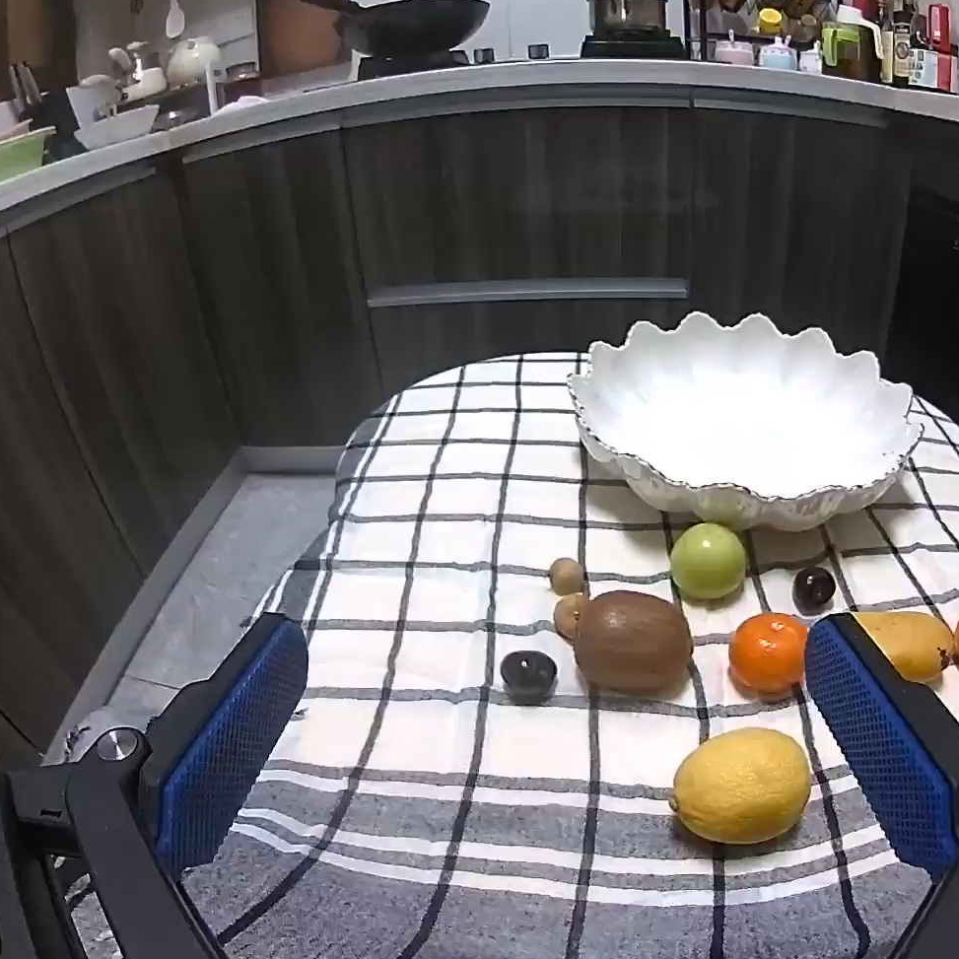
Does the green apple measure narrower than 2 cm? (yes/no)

No.

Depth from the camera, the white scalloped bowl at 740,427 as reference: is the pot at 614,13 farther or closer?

Farther.

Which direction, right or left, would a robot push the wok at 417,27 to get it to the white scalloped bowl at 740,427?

Right.

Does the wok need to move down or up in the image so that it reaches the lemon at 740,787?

Down.

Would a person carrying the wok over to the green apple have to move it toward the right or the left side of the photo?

Right.

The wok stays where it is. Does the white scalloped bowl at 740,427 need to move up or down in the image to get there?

Up.

